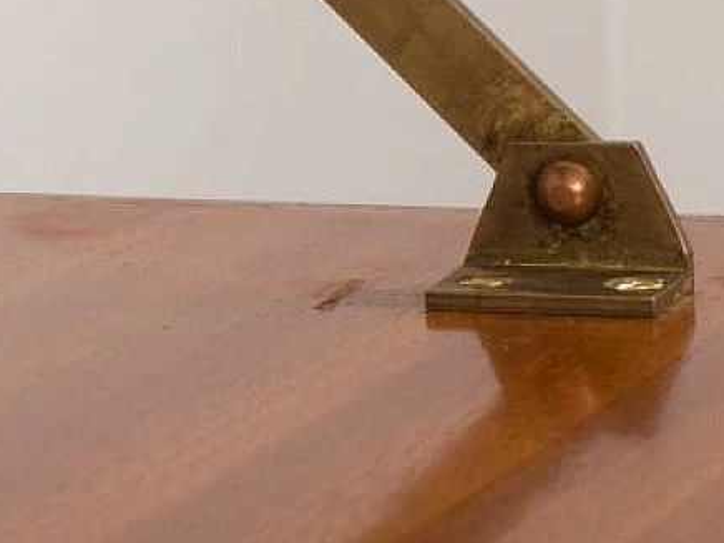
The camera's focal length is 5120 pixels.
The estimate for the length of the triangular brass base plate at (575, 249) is 1.3 inches.
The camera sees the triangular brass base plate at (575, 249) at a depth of 26.0 inches.
